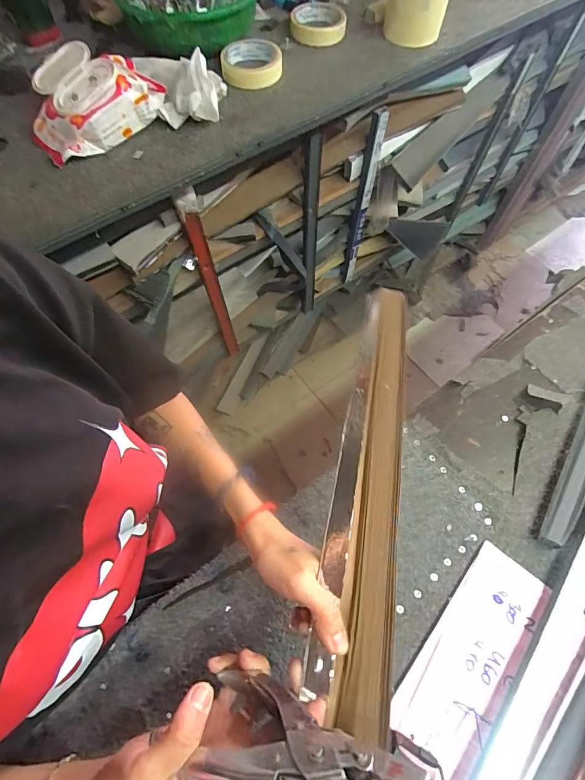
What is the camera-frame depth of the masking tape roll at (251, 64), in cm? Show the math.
Opposite edges: (220, 64), (282, 64)
Physical size across the view ≈ 9.5 cm
Size in the image = 282 − 220 = 62 px
Focal length ≈ 410 px
Distance = focal length × physical size / size in the image = 410 × 9.5 / 62 = 62.8 cm
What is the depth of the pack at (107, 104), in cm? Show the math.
Opposite edges: (33, 88), (165, 88)
Physical size across the view ≈ 17.3 cm
Size in the image = 165 − 33 = 132 px
Distance = focal length × physical size / size in the image = 410 × 17.3 / 132 = 53.7 cm
